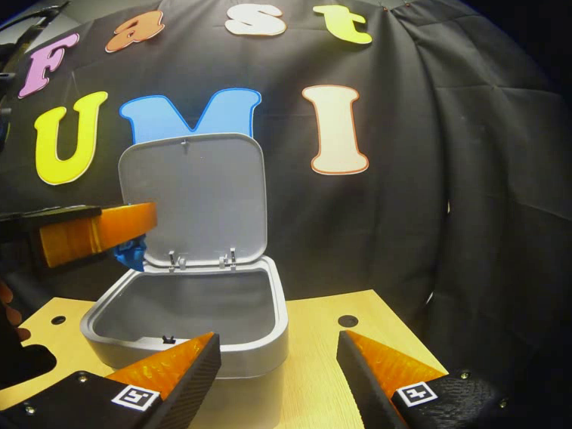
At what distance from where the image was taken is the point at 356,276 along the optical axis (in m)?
0.694

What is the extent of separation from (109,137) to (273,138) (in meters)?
0.424

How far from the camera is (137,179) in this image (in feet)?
0.844

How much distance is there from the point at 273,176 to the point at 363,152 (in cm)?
26.5

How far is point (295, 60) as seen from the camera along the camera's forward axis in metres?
0.559

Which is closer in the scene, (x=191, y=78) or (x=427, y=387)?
(x=427, y=387)

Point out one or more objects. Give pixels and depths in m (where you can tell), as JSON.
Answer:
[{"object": "grey bin", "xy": [193, 320], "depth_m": 0.327}, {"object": "light wooden table", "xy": [323, 426]}, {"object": "blue paper", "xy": [132, 254]}]

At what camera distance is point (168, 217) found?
0.934 ft

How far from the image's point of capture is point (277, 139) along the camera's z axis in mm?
580

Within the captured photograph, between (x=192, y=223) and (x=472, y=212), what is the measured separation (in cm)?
74.2

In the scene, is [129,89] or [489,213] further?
[489,213]

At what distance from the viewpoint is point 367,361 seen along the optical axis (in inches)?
3.65

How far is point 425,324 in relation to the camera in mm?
712

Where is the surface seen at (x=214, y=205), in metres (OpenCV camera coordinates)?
(-0.088, -0.013, 0.292)

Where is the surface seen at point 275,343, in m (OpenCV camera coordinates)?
(-0.008, 0.117, 0.170)

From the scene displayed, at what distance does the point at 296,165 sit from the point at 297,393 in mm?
571

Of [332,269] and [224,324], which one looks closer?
[224,324]

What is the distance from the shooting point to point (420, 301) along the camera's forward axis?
29.47 inches
